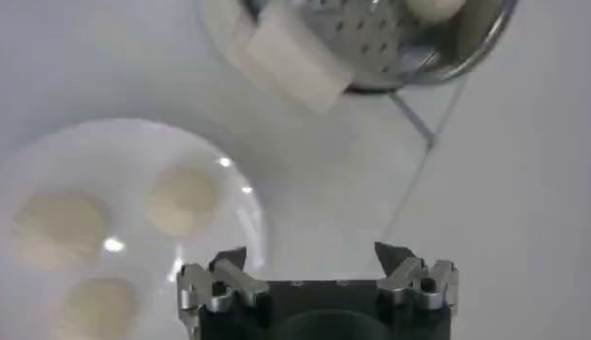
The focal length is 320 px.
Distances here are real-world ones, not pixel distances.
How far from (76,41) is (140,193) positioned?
0.175 m

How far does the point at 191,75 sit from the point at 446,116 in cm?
45.6

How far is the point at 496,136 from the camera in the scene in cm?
55.1

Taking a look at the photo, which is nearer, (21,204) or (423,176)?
(21,204)

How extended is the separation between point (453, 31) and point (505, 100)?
29.0cm

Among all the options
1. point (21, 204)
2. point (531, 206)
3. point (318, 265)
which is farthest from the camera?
point (531, 206)

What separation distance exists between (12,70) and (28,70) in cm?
1.3

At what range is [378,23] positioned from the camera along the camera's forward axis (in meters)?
0.338

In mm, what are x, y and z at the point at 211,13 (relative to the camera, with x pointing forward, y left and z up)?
(386, 103, 190)

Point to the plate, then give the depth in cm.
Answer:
(45,159), 32.7 cm

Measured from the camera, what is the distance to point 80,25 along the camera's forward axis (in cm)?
33.6

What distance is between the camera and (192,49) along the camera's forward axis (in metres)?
0.387

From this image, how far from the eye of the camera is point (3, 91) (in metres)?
0.313

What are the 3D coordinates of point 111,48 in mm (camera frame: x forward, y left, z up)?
(349, 205, 134)

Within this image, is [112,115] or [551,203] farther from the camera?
[551,203]

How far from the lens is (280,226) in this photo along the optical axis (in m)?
0.467

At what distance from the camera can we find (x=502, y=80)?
55.9cm

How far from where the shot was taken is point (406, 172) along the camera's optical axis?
571mm

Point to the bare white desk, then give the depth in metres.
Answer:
[526, 188], 0.593 metres
